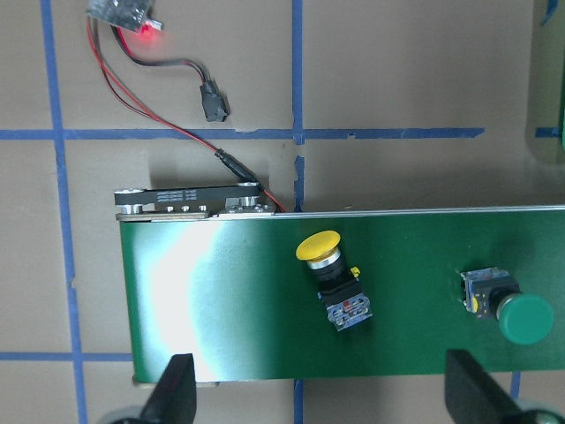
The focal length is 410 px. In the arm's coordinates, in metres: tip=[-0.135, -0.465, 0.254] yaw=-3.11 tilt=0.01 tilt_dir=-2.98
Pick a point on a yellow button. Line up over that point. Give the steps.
Yellow button: at (319, 245)
Going straight down, the gripper lands at: (299, 255)
Gap right in the image ≈ 0.017 m
Gap up in the image ≈ 0.009 m
Image right, in the arm's axes = (cos(yaw), sin(yaw)) = (cos(-3.11), sin(-3.11)) = (-1.000, -0.032)
Image up, in the arm's axes = (-sin(yaw), cos(yaw)) = (0.032, -1.000)
Move = gap right * image right + gap up * image up = 0.017 * (-1.000, -0.032) + 0.009 * (0.032, -1.000) = (-0.017, -0.010) m
Goal = tip + move = (-0.135, -0.465) + (-0.017, -0.010) = (-0.152, -0.475) m
Length of the move = sqrt((-0.017)^2 + (-0.010)^2) = 0.01972 m
Lined up before moving (within 0.02 m)? 0.01972 < 0.02, so yes
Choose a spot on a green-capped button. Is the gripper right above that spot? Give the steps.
Green-capped button: at (526, 317)
Going straight down, the gripper lands at: (299, 255)
Gap right in the image ≈ 0.180 m
Gap up in the image ≈ -0.047 m
Image right, in the arm's axes = (cos(yaw), sin(yaw)) = (cos(-3.11), sin(-3.11)) = (-1.000, -0.032)
Image up, in the arm's axes = (-sin(yaw), cos(yaw)) = (0.032, -1.000)
Move = gap right * image right + gap up * image up = 0.180 * (-1.000, -0.032) + (-0.047) * (0.032, -1.000) = (-0.182, 0.041) m
Goal = tip + move = (-0.135, -0.465) + (-0.182, 0.041) = (-0.317, -0.424) m
Length of the move = sqrt((-0.182)^2 + 0.041^2) = 0.187 m
Lined up (within 0.02 m)? 0.187 >= 0.02, so no
